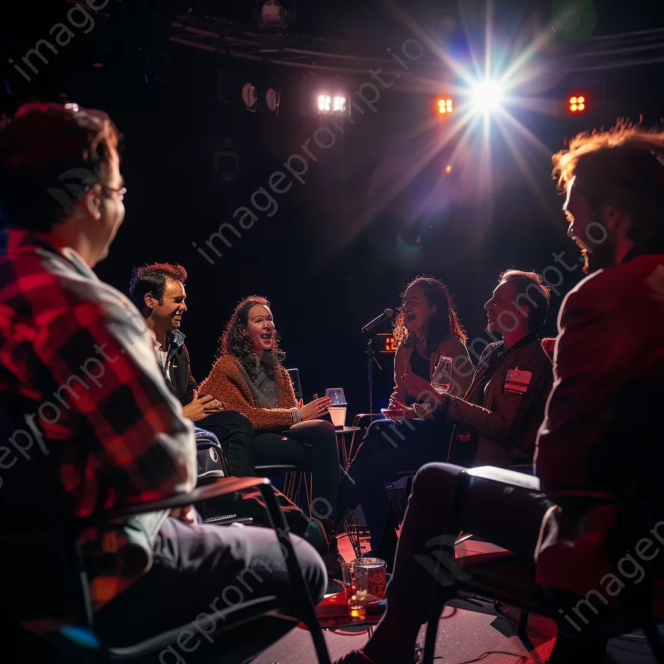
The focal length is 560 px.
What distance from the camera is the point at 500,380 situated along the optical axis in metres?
2.73

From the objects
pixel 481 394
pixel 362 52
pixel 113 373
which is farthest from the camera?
pixel 362 52

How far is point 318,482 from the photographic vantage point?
362cm

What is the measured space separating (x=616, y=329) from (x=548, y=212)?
22.9 feet

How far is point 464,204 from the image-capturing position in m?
7.66

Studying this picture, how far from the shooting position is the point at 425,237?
7691 mm

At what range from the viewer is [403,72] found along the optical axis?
5508 millimetres

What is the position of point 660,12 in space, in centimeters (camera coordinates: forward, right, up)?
(526, 307, 299)

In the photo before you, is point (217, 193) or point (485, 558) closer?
point (485, 558)

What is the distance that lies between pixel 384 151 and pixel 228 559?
23.3ft

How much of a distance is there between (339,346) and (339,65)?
338cm

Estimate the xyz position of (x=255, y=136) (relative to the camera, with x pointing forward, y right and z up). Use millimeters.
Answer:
(6469, -876, 2248)

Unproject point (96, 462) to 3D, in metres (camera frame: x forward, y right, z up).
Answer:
(1.02, -0.43, -0.24)

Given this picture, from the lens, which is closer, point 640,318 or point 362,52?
point 640,318

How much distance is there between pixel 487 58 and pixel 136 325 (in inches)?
228

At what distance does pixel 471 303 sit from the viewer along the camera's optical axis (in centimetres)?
763

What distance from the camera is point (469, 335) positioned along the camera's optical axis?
7.49 m

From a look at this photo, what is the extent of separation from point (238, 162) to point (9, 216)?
492cm

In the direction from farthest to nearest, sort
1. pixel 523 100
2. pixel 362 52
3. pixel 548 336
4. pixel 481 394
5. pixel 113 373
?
1. pixel 548 336
2. pixel 523 100
3. pixel 362 52
4. pixel 481 394
5. pixel 113 373

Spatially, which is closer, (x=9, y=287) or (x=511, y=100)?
(x=9, y=287)

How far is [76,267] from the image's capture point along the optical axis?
1105 mm

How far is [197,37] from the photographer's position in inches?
184

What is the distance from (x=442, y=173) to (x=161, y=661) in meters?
7.15
